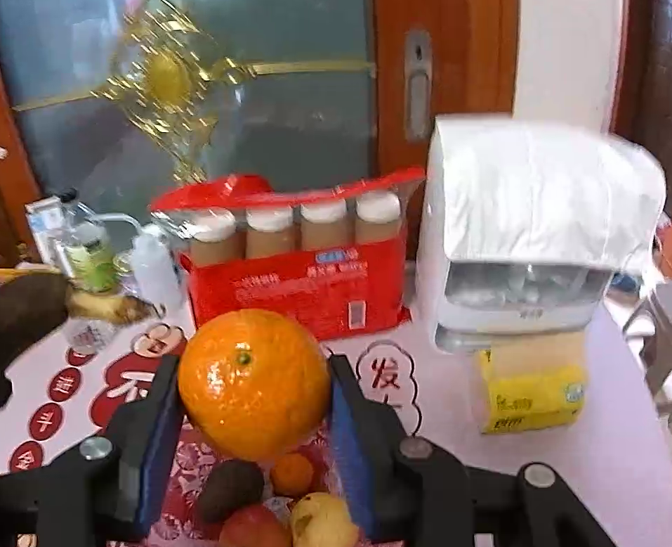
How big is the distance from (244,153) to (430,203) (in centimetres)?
28.6

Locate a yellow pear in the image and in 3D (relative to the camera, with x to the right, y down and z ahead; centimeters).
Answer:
[322, 527], at (-0.2, 22.3, 33.1)

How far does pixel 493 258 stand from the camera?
40.9cm

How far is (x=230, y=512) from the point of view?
0.36 m

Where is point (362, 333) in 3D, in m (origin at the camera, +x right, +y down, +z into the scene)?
(0.038, 0.083, 0.591)

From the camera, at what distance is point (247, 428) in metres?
0.10

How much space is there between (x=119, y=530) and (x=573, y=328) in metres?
0.53

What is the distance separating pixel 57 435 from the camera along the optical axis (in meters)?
0.44

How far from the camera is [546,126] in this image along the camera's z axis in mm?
415

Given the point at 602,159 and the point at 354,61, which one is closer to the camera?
the point at 602,159

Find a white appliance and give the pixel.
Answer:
[533,248]

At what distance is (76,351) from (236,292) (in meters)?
0.29

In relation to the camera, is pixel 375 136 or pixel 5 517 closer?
pixel 5 517

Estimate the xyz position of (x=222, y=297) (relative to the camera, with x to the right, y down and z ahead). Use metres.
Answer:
(-0.135, 0.029, 0.502)

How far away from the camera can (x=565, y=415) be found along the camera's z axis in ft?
1.47

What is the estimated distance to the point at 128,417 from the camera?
3.28 inches

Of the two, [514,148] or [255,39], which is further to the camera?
[255,39]

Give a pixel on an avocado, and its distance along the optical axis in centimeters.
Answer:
[229, 488], 36.7 centimeters

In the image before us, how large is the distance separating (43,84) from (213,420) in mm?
684

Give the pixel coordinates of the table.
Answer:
(568, 473)

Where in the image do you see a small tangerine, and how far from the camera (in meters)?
(292, 473), 0.401 meters

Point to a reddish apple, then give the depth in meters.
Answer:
[253,538], 0.326 meters

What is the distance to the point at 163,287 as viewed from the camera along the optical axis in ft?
1.98
